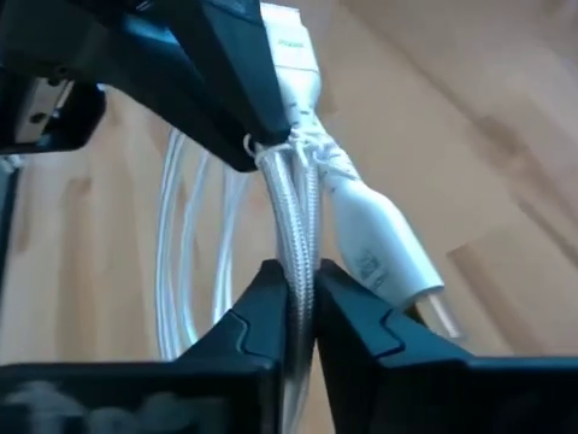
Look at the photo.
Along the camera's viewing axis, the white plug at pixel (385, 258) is 3.5 inches out.
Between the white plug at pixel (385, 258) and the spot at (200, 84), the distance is 2.7 inches.
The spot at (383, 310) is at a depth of 3.1 inches.
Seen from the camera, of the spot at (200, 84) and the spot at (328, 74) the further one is the spot at (328, 74).
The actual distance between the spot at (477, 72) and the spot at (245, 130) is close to 8.1 inches.
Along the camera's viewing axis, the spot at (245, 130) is 4.3 inches out.
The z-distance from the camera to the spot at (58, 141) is 6.4 inches.
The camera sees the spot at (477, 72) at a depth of 9.9 inches.
